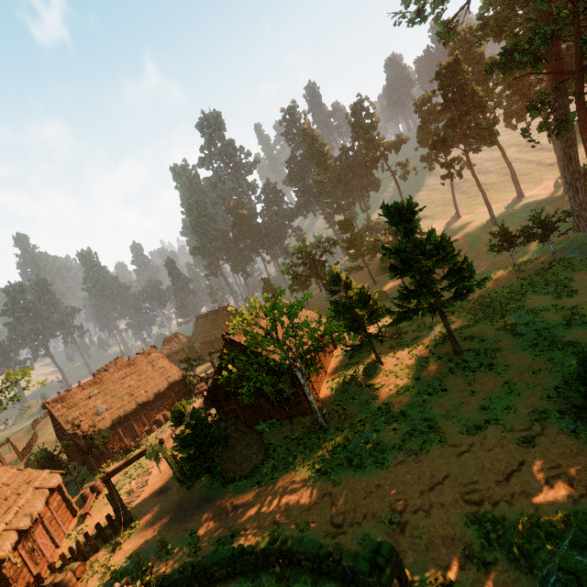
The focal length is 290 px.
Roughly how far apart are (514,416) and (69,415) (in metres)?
37.8

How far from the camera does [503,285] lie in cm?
2912

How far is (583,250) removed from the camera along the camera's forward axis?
86.0 ft

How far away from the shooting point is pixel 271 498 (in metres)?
16.3

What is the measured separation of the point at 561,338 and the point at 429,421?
9339mm

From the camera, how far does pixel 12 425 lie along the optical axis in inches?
2953

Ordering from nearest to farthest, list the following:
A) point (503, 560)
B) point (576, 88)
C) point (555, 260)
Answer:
point (503, 560), point (576, 88), point (555, 260)

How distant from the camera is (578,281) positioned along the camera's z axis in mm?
22453

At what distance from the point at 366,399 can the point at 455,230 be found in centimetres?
4245

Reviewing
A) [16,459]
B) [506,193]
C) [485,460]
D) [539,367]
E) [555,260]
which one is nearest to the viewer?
[485,460]

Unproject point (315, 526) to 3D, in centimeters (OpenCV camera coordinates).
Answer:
(105, 1091, 1377)

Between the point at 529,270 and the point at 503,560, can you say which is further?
the point at 529,270

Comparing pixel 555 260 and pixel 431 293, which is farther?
pixel 555 260

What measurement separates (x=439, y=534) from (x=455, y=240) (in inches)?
599

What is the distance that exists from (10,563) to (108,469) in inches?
493

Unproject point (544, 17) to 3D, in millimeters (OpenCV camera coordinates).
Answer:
(22449, -24665, 26266)

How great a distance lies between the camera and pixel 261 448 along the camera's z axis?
20.1 metres

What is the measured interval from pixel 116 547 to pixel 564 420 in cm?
2435

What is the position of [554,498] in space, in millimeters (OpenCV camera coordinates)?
(9162, 7197, 10305)

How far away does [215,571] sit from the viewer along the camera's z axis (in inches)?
503

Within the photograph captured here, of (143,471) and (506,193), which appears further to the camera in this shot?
(506,193)

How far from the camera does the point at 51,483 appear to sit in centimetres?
2116

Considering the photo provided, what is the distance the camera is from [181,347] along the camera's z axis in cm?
6325
